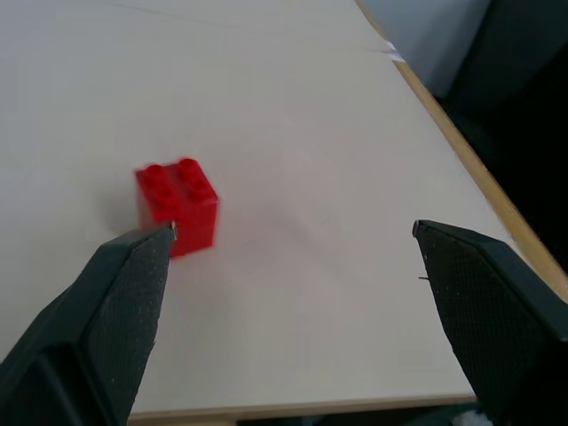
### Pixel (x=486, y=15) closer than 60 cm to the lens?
no

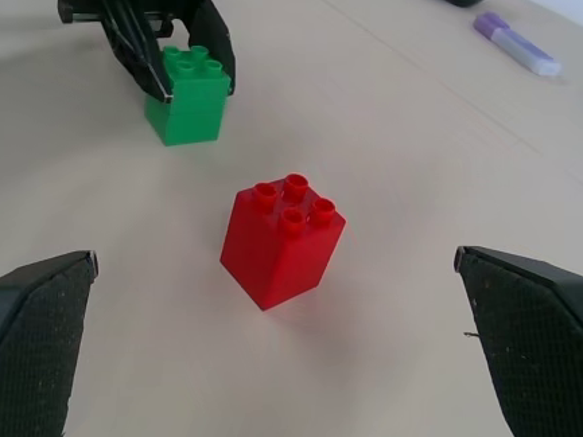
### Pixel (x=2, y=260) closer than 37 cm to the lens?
yes

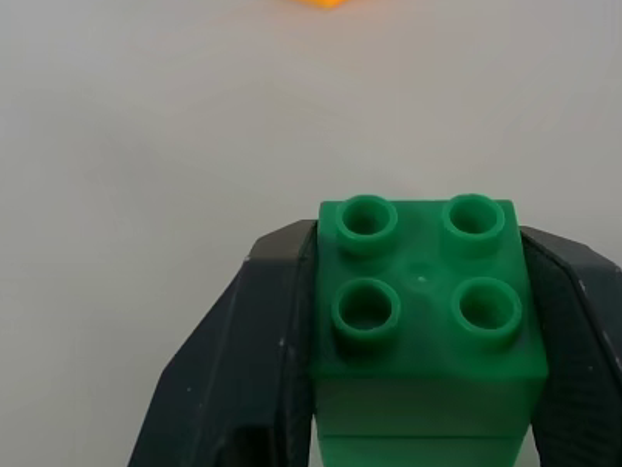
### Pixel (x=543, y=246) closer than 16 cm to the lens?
yes

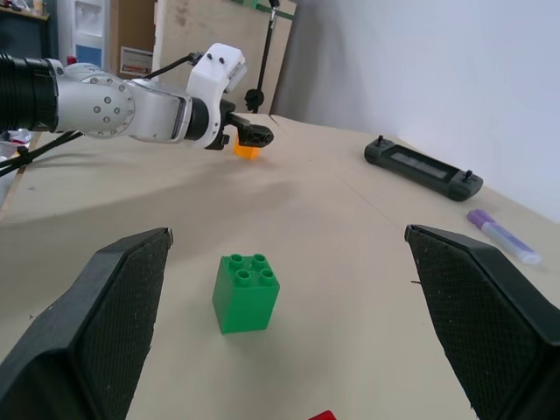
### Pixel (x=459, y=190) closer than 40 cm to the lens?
no

